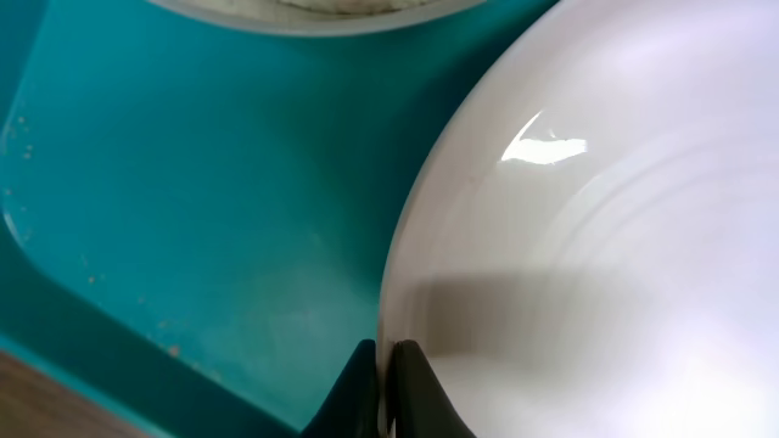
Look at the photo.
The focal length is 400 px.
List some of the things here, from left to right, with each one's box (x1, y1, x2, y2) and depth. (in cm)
1. teal plastic tray: [0, 0, 553, 437], 11.3 cm
2. white bowl: [148, 0, 483, 36], 9.7 cm

